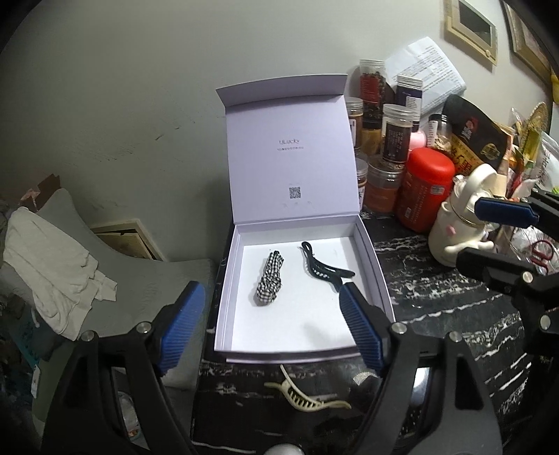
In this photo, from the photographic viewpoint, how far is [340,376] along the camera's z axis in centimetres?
22.0

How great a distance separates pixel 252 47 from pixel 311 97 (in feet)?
0.640

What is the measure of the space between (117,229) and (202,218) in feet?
1.412

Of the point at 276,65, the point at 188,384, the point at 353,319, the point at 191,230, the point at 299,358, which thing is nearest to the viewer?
the point at 353,319

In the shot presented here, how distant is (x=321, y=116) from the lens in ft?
1.119

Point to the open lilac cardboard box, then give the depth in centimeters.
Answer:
(379,276), 27.2 centimeters

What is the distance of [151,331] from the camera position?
0.067 m

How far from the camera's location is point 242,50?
357 millimetres

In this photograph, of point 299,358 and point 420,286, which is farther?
point 420,286

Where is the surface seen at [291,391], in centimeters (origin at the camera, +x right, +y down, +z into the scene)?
(2.3, 20.3, 20.4)

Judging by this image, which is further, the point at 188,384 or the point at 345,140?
the point at 188,384

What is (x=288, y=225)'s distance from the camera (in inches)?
14.89

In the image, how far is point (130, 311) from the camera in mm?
595

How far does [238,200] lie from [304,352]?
0.266 metres

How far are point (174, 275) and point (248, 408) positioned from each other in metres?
0.630

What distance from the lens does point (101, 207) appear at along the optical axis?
67.4 centimetres

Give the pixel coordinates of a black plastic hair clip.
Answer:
(323, 268)

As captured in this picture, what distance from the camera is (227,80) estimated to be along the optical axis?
0.406 m

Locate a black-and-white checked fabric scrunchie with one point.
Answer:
[268,280]

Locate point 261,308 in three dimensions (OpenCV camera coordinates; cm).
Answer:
(-1.8, 12.9, 31.2)
